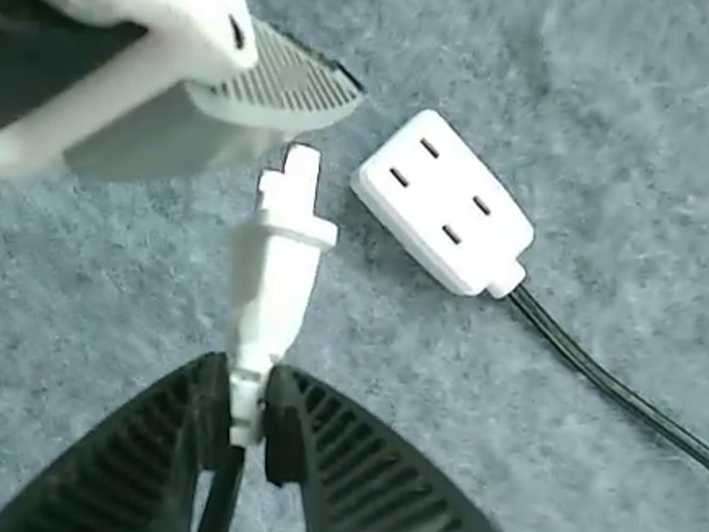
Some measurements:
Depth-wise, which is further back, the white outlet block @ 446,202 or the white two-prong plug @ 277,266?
white outlet block
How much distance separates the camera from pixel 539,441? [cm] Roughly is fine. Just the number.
23
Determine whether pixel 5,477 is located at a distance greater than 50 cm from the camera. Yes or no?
No
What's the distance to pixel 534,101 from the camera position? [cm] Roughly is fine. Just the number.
25
